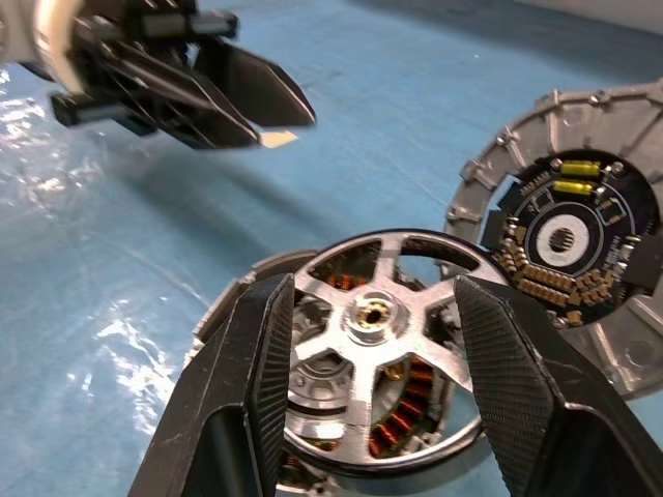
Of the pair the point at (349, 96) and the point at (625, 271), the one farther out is the point at (349, 96).
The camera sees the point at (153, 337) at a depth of 19 cm.
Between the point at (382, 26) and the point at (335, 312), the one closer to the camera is the point at (335, 312).
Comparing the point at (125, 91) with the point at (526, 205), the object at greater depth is the point at (125, 91).
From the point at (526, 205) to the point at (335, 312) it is 8 cm.
